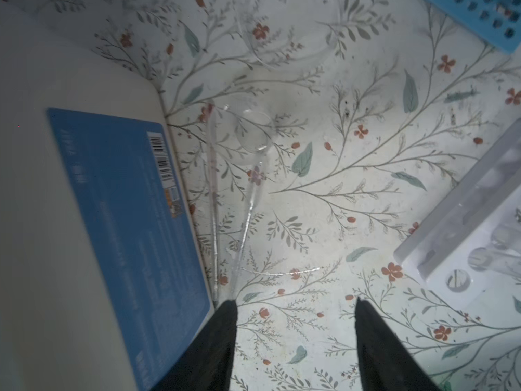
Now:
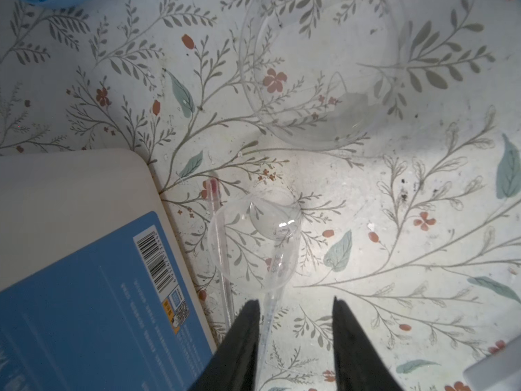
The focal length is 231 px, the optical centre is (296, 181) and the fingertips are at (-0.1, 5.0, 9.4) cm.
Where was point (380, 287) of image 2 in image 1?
[333, 187]
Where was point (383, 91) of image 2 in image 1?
[332, 40]
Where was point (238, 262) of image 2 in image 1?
[225, 175]
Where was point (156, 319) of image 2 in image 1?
[159, 196]
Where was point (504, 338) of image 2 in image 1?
[417, 219]
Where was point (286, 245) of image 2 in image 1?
[264, 157]
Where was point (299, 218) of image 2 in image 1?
[274, 134]
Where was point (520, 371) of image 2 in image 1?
[427, 237]
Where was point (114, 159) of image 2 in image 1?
[126, 74]
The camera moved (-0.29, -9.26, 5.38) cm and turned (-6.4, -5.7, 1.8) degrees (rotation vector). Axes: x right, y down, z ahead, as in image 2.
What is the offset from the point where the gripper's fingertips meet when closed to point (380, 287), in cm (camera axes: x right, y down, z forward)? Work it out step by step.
Same point in image 1: (333, 187)
Lens distortion: small
Corrected for the turn = (333, 187) rotated by (6.4, 5.7, -1.8) degrees = (357, 159)
Disparity in y = 159 − 287 = -128 px
Pixels from centre = 159 − 181 = -22 px
Depth = (focal length × move down − pixels from centre × move ahead) ÷ disparity = (231 × (-9.26) − (-22) × 5.38) ÷ (-128) = (-2139.06 − (-118.36)) ÷ (-128) = -2020.7 ÷ (-128) = 15.8 cm
Right of the camera ≈ 5.8 cm
Down from the camera ≈ 6.9 cm
Offset = (right, down, depth) − fingertips = (5.8, 6.9, 15.8) − (-0.1, 5.0, 9.4) = (5.9, 1.9, 6.4) cm
Would the fingertips close on that exact spot? no
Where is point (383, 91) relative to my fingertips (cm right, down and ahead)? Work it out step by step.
Same point in image 1: (332, 40)
Lens distortion: small, but non-square pixels can throw off triangulation
Depth by eye ≈ 13.5 cm
Right of the camera ≈ 5.2 cm
Down from the camera ≈ -4.9 cm
Offset = (right, down, depth) − fingertips = (5.2, -4.9, 13.5) − (-0.1, 5.0, 9.4) = (5.3, -9.9, 4.1) cm
Would the fingertips close on that exact spot? no
